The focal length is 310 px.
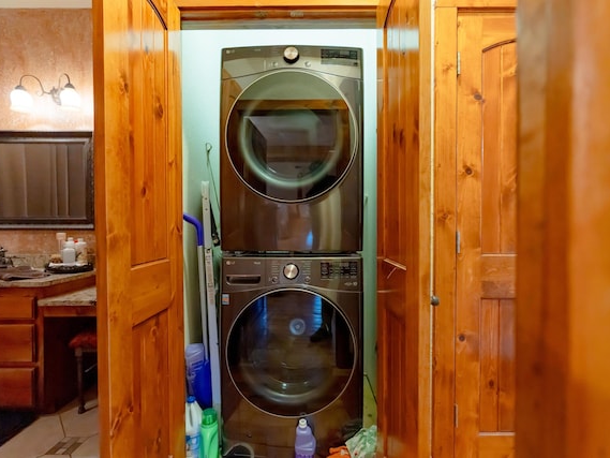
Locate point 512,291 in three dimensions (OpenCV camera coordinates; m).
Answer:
(0.84, 0.25, 1.24)

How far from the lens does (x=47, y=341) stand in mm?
1960

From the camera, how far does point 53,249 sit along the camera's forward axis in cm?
245

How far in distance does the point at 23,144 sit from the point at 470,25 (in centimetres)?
300

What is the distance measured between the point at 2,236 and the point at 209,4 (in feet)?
7.95

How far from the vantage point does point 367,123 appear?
186 cm

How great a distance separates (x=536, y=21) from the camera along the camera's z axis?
0.36m

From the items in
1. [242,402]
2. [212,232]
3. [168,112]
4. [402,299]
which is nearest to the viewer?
[402,299]

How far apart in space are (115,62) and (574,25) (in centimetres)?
98

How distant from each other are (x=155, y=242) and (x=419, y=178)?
2.97ft

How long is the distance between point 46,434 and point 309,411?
1.56m

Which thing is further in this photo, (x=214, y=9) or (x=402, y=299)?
(x=214, y=9)

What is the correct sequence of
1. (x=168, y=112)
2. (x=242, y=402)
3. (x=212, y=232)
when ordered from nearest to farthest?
(x=168, y=112) → (x=242, y=402) → (x=212, y=232)

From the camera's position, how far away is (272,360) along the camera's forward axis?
1.51 m

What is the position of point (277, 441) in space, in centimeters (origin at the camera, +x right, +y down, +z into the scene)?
(-13, 101, 148)

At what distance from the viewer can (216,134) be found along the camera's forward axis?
1.96 metres

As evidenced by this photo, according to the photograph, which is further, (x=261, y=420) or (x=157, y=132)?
(x=261, y=420)

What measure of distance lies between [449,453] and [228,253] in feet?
4.22

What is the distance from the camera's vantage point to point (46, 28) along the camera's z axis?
7.82ft

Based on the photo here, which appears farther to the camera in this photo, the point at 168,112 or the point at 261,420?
the point at 261,420

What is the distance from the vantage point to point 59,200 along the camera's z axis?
2.41 meters

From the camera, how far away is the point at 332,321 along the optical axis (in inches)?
57.9

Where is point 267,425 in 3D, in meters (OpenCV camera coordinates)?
(-0.18, 0.93, 1.48)
